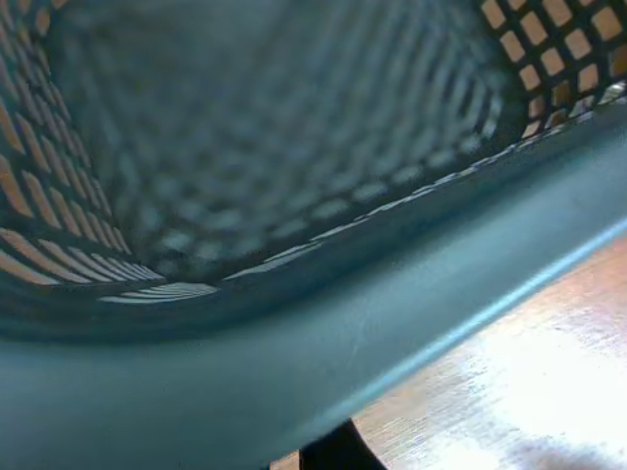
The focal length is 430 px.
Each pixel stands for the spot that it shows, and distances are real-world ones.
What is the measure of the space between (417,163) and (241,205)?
0.153m

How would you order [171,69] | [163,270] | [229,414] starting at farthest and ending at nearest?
[171,69], [163,270], [229,414]

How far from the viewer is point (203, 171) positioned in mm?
319

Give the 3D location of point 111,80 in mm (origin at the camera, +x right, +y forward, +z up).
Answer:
(-152, 314, 117)

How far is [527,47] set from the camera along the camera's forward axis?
37.5cm

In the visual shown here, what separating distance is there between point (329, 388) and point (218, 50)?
13.26 inches

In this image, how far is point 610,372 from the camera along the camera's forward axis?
39.5 cm

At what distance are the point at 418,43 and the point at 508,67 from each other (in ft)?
0.282

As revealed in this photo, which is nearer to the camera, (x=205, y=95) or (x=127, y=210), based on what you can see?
(x=127, y=210)

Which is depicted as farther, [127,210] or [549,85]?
[549,85]

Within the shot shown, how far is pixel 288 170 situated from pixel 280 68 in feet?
0.298

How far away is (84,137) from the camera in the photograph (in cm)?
30.1

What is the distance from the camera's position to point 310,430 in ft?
0.212

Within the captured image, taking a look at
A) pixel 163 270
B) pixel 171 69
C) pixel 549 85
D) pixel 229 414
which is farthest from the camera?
pixel 549 85

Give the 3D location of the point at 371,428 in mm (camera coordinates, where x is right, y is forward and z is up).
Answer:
(45, 331, -151)

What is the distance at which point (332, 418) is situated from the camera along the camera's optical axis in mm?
67

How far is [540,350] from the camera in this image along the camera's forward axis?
0.381 m

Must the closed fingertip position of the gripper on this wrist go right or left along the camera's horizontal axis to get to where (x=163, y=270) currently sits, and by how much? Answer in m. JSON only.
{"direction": "left", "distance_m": 0.102}

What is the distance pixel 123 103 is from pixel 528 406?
1.356 ft

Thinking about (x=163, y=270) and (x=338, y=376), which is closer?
(x=338, y=376)

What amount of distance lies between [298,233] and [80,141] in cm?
17.0

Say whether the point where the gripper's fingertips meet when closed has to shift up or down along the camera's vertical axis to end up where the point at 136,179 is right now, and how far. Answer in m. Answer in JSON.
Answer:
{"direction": "up", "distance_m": 0.074}

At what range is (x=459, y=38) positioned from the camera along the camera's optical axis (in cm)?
40.5

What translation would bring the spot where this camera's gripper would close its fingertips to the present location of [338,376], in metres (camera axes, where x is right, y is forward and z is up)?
(0.008, -0.028, 0.012)

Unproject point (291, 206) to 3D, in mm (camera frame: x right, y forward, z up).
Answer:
(-17, 328, 22)

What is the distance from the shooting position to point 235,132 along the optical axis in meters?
0.331

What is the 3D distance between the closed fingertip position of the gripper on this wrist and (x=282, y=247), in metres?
0.226
